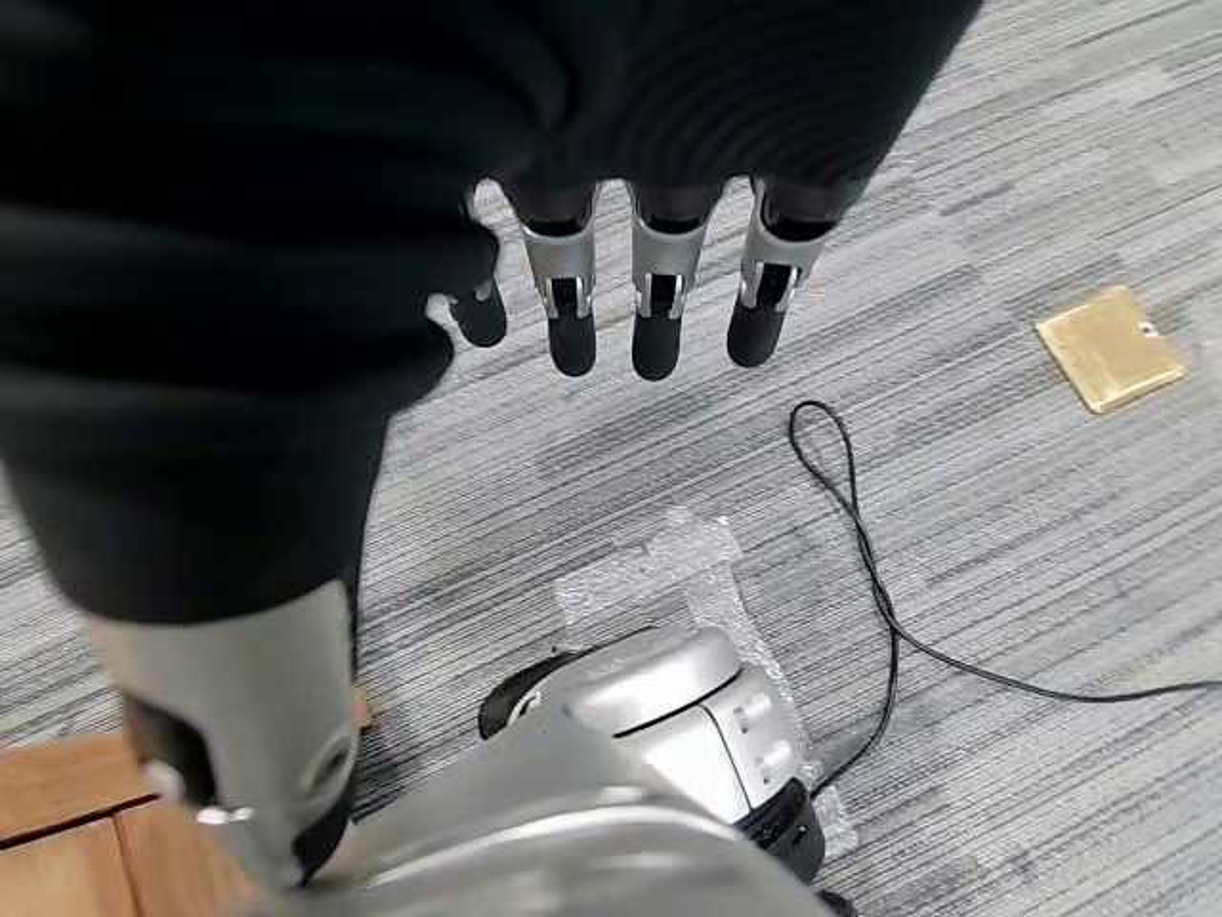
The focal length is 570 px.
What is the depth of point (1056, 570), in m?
0.573
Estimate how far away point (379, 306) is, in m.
0.062
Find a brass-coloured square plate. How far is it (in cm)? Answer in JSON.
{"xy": [1114, 354], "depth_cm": 62.2}
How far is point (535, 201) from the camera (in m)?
0.117
